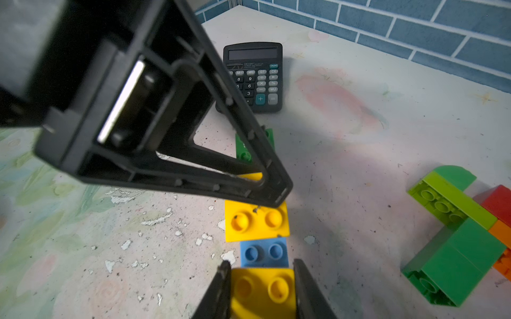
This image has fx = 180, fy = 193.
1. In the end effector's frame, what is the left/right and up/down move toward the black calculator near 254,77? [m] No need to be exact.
It's 0.01m left and 0.08m up.
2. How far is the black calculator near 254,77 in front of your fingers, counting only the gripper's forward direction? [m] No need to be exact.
Around 0.32m forward.
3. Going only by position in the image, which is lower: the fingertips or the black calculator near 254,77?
The fingertips are lower in the image.
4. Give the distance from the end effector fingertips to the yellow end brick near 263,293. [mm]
Approximately 17mm.
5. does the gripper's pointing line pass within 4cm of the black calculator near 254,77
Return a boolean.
False
